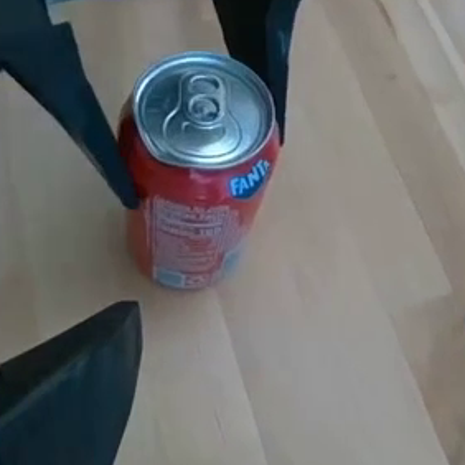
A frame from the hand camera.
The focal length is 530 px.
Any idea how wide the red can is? Something like 55 mm.
